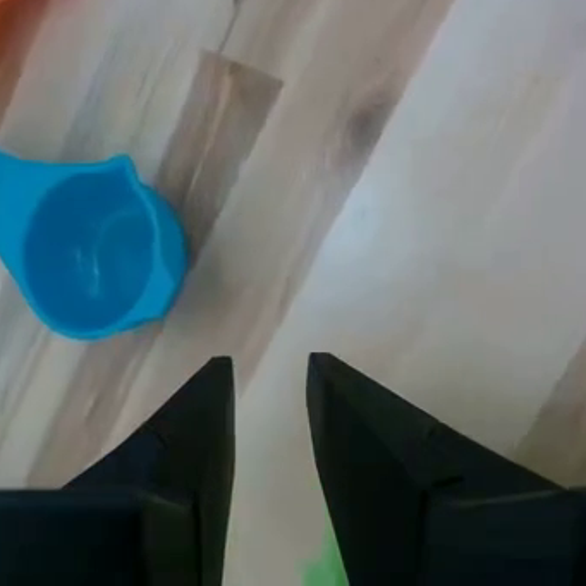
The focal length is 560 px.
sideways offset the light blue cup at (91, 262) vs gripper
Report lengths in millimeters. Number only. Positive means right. -65
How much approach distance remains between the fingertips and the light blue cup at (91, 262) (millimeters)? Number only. 133
